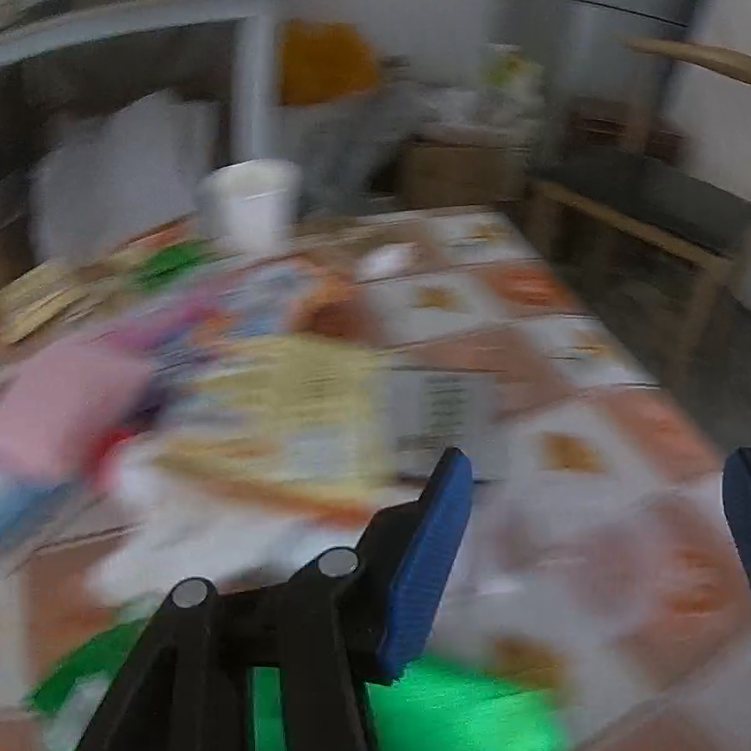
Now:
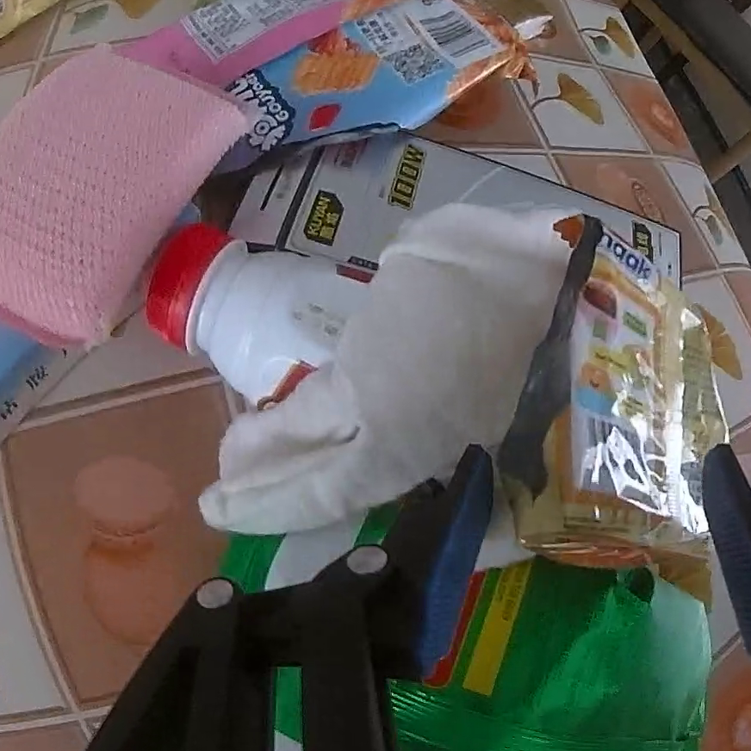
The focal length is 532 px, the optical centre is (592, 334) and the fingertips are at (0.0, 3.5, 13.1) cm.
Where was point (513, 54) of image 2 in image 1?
[331, 287]
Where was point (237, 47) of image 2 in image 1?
[156, 326]
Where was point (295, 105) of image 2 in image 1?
[190, 354]
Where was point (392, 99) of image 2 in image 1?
[246, 338]
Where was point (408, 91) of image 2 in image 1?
[255, 331]
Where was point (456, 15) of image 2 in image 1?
[284, 272]
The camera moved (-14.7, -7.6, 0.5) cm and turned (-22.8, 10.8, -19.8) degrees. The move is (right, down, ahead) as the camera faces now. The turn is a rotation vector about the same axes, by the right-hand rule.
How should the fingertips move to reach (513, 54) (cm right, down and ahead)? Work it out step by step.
In image 1: (331, 287)
Lens distortion: too large to triangulate
Depth ≈ 23.7 cm
Right of the camera ≈ -3.9 cm
Down from the camera ≈ -14.0 cm
From the fingertips = (right, down, depth) - fingertips = (-3.9, -14.0, 23.7) - (0.0, 3.5, 13.1) = (-3.9, -17.5, 10.6) cm
Would the fingertips close on that exact spot? no
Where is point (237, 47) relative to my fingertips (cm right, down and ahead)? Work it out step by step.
In image 1: (156, 326)
Lens distortion: too large to triangulate
Depth ≈ 16.5 cm
Right of the camera ≈ -15.3 cm
Down from the camera ≈ -12.3 cm
From the fingertips = (right, down, depth) - fingertips = (-15.3, -12.3, 16.5) - (0.0, 3.5, 13.1) = (-15.3, -15.8, 3.4) cm
Would the fingertips close on that exact spot? no
